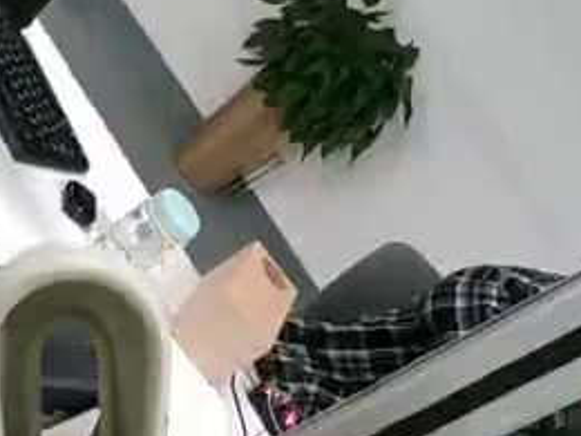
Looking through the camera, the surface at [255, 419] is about 107cm away.
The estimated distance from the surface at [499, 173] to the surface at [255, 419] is 240cm.
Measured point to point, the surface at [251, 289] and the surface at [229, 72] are 256cm apart.
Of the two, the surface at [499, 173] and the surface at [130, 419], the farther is the surface at [499, 173].
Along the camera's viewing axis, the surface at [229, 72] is 353cm out.
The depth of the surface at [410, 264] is 195cm.
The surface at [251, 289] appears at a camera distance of 107cm.
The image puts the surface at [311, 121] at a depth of 318cm.
